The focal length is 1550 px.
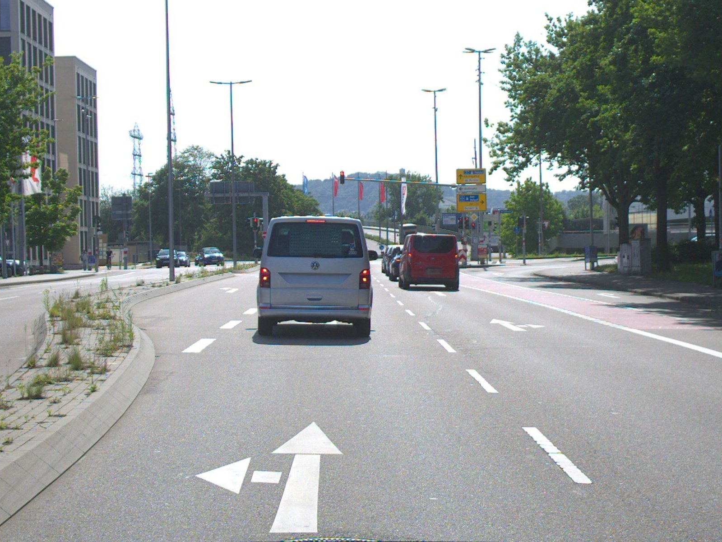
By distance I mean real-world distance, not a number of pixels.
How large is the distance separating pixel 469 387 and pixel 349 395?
159 centimetres

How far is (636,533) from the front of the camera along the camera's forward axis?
8239mm

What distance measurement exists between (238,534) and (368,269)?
1610 cm

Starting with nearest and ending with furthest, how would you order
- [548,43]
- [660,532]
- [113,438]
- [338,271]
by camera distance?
[660,532]
[113,438]
[338,271]
[548,43]

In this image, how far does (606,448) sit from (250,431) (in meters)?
2.84

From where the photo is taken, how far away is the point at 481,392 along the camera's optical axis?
52.0ft

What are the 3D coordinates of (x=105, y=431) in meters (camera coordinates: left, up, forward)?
(1.94, -1.21, 11.72)

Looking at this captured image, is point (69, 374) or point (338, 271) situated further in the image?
point (338, 271)

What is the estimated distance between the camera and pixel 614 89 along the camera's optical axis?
5913cm

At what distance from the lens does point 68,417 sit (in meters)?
11.8

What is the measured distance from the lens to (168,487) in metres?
9.65

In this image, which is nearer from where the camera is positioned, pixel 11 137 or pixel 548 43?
pixel 11 137

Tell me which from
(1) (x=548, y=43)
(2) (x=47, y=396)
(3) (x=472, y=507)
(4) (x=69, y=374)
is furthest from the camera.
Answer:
(1) (x=548, y=43)

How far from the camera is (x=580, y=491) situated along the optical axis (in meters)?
9.58

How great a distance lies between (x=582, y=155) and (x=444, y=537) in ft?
215

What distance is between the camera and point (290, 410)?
46.3 ft

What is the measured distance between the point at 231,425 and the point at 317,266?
11.2m

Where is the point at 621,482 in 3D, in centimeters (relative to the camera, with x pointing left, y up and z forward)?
(-166, -135, 990)

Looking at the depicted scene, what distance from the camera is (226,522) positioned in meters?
8.40

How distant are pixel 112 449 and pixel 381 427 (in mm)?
2523

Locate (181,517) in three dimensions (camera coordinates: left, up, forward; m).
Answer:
(1.00, -1.36, 8.63)

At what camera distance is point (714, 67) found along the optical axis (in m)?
37.3

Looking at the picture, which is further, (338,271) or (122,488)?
(338,271)
